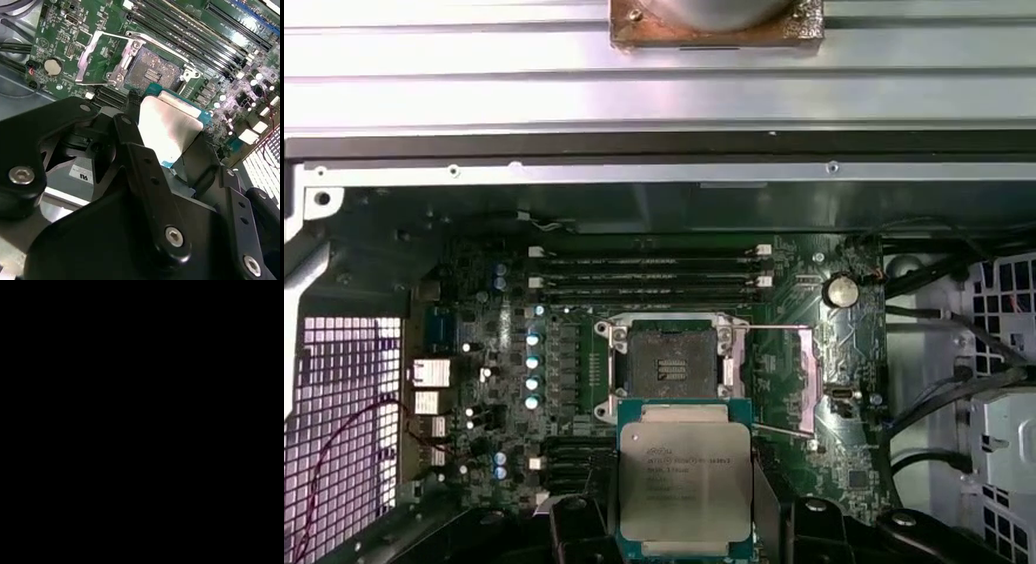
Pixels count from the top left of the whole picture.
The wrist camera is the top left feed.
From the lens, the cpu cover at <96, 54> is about 28 cm away.
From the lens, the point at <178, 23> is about 25 cm away.
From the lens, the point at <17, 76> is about 31 cm away.
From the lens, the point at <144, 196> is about 7 cm away.
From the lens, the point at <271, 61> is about 27 cm away.
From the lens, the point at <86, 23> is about 26 cm away.
